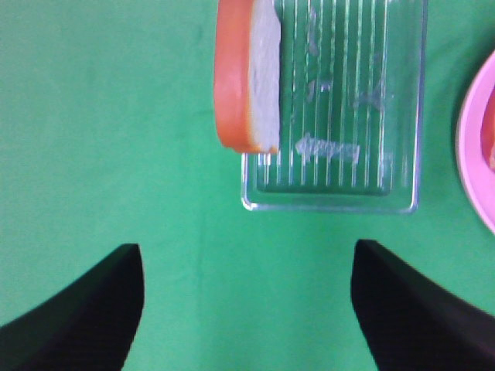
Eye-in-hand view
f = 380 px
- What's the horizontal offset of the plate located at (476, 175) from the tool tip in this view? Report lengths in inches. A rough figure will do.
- Right: 7 inches.
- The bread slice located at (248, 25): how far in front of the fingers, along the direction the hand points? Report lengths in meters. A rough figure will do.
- 0.12 meters.
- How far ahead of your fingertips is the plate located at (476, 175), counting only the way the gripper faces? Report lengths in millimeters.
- 186 millimeters.
